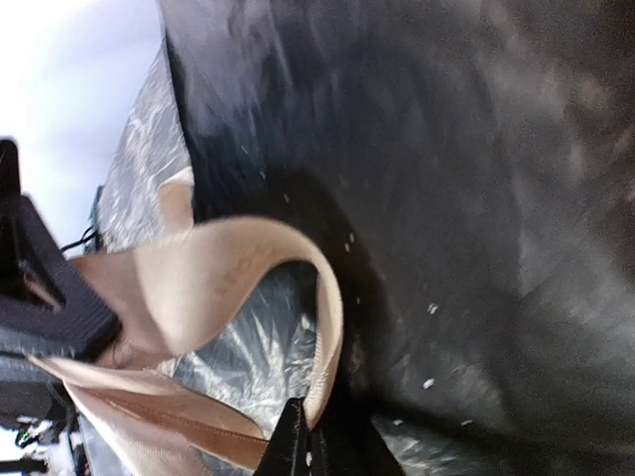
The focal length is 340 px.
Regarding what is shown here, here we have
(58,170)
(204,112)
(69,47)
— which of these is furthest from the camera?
(58,170)

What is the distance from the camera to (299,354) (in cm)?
15.1

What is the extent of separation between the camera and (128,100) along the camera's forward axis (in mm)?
479

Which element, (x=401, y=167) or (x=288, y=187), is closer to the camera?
(x=401, y=167)

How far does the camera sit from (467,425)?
93 millimetres

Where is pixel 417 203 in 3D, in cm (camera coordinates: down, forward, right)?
(-1.3, 11.8, 3.9)

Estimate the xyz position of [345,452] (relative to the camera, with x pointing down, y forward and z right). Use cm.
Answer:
(4.7, 6.5, 0.8)

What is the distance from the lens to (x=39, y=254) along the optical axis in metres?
0.081

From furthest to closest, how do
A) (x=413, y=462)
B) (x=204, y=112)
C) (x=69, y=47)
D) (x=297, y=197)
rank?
(x=69, y=47)
(x=204, y=112)
(x=297, y=197)
(x=413, y=462)

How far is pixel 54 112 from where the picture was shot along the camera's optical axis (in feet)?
1.403

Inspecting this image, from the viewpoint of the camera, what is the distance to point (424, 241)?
4.53 inches

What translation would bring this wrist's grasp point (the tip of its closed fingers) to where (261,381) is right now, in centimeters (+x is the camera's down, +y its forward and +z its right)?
(2.3, 7.3, -2.5)

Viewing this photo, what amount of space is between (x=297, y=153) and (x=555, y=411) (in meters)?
0.154

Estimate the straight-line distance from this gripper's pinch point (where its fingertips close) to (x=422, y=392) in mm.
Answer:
42

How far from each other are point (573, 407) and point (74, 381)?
5.33 inches

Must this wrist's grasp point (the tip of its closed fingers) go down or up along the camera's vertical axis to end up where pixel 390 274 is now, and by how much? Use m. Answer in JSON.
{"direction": "up", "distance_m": 0.039}

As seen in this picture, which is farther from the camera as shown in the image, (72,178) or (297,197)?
(72,178)

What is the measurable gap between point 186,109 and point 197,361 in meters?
0.204

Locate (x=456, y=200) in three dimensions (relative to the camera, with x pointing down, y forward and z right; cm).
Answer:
(-1.3, 10.8, 5.0)

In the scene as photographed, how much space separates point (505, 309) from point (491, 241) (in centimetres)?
2.2

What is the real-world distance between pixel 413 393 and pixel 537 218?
0.073 m

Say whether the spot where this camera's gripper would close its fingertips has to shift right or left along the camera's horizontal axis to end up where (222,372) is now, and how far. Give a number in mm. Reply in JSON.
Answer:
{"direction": "left", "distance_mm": 53}

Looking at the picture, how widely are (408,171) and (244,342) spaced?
0.411ft

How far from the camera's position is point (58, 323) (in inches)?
2.59

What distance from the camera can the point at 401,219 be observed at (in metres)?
0.123

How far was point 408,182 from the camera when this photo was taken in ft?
0.398

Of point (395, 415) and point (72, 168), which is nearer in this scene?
point (395, 415)
